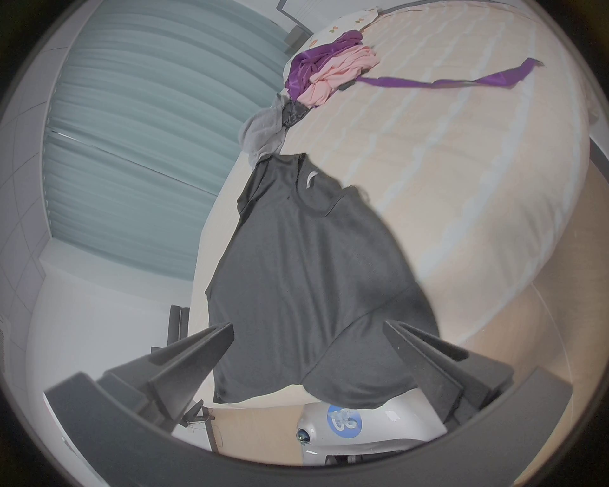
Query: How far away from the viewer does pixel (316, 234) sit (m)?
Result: About 0.229 m
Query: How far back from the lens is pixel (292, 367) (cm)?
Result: About 18.5 cm
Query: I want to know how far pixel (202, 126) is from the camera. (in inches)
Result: About 44.3 in
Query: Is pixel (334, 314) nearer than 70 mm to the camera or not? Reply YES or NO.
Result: NO
